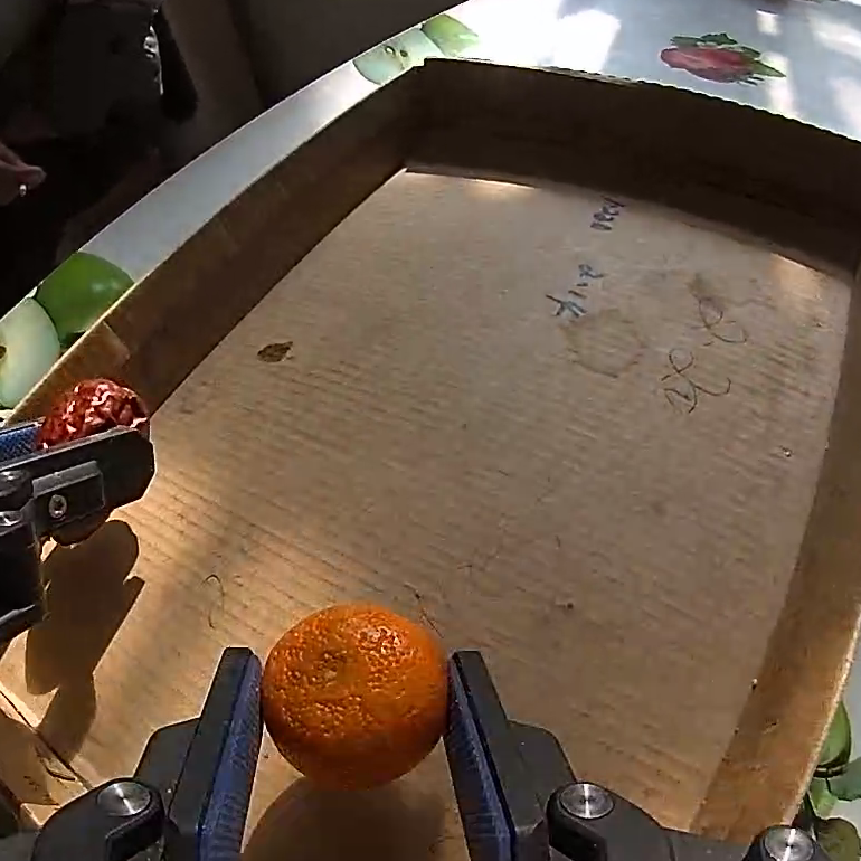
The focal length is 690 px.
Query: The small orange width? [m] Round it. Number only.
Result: 0.03
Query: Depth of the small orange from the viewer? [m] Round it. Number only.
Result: 0.11
